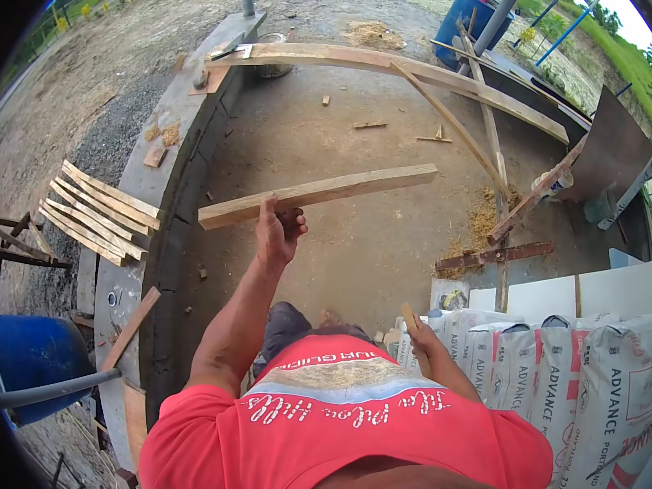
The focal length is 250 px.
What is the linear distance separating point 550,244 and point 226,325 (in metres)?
1.11

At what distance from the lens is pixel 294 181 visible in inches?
59.17

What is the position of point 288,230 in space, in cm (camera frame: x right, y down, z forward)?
(-6.8, -2.6, 45.5)

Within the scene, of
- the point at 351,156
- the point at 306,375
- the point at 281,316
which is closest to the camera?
the point at 306,375

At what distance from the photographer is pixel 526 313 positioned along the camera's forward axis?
0.78 m

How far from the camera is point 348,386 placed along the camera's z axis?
276 millimetres

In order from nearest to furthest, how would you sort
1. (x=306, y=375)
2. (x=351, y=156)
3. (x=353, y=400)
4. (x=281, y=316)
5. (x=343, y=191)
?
(x=353, y=400)
(x=306, y=375)
(x=343, y=191)
(x=281, y=316)
(x=351, y=156)

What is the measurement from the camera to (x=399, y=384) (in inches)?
10.05

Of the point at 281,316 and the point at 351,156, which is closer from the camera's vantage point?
the point at 281,316

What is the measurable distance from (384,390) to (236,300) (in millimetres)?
253

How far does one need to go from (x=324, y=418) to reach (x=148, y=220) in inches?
39.25

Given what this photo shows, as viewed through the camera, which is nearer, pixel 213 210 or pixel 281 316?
pixel 213 210

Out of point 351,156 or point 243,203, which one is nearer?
point 243,203

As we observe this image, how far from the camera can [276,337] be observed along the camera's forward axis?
0.62 m

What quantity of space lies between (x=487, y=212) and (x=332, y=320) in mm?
1247

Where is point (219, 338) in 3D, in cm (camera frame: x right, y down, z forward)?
(-16.0, 13.6, 32.8)

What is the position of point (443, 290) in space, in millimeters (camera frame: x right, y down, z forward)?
(633, 250, 1238)

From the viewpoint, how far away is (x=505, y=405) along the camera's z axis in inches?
15.69

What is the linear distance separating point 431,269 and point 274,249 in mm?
1193

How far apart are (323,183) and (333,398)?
1.131 feet

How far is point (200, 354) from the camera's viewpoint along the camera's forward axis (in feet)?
1.03

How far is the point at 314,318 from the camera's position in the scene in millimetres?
1315

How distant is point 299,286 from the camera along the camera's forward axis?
135.0cm
